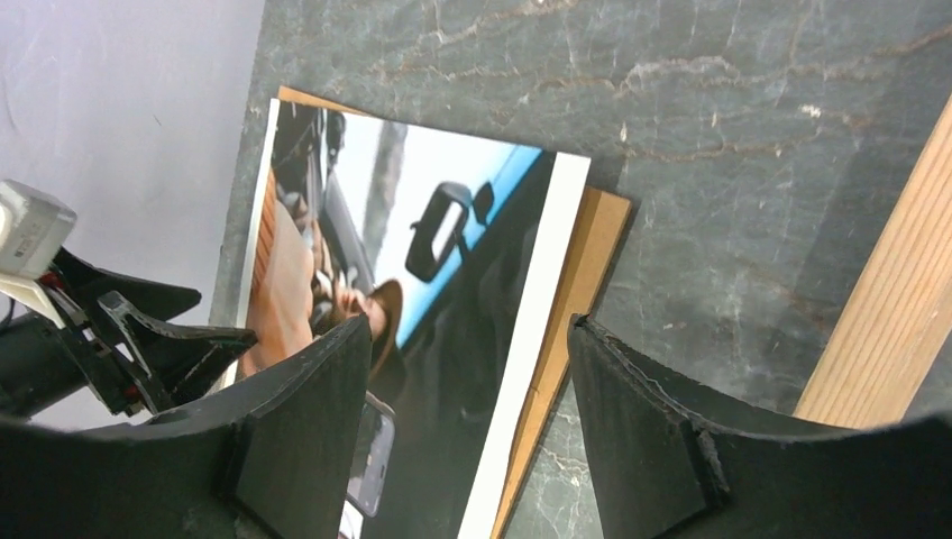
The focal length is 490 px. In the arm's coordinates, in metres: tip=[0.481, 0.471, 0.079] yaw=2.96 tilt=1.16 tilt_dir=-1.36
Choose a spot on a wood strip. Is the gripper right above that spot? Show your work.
Wood strip: at (887, 339)
Spot straight below the gripper: (569, 327)
Error right in the image ≈ 0.098 m
Error up in the image ≈ -0.004 m
Image right, in the arm's axes = (cos(yaw), sin(yaw)) = (cos(2.96), sin(2.96)) = (-0.984, 0.181)
Image up, in the arm's axes = (-sin(yaw), cos(yaw)) = (-0.181, -0.984)
Move = error right × image right + error up × image up = 0.098 × (-0.984, 0.181) + (-0.004) × (-0.181, -0.984) = (-0.096, 0.022) m
New position = tip + move = (0.481, 0.471) + (-0.096, 0.022) = (0.385, 0.493) m
Distance to move = √((-0.096)² + 0.022²) = 0.098 m
Lined up (within 0.02 m)? 0.098 ≥ 0.02, so no
